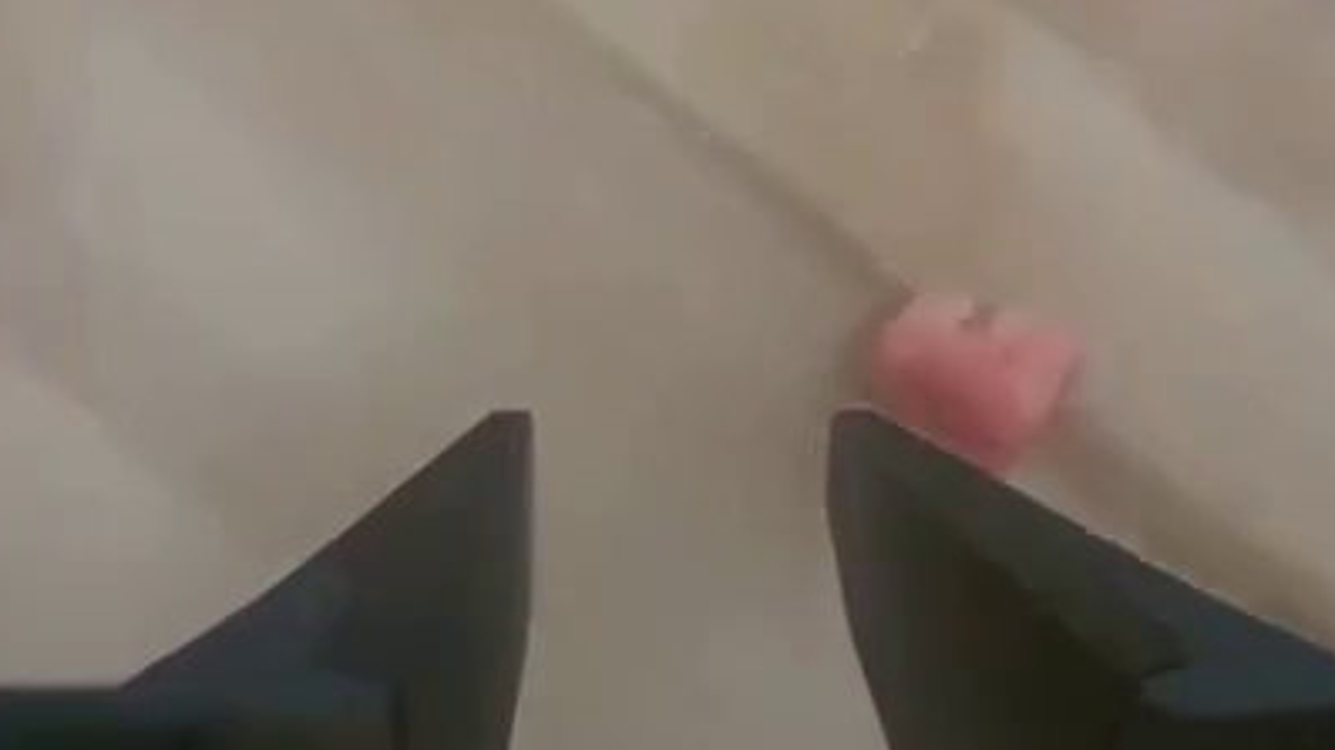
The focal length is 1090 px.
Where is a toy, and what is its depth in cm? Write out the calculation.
Position in the image: (973, 364)
Edge pixels: (889, 323), (1049, 415)
Size in the image = sqrt((1049 - 889)**2 + (415 - 323)**2) = 185 px
Actual size ~ 2.5 cm
Depth = focal length * actual size / size in the image = 1090 * 2.5 / 185 = 14.7 cm
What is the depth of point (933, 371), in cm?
15.1
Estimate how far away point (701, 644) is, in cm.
16.0
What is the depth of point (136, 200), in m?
0.160
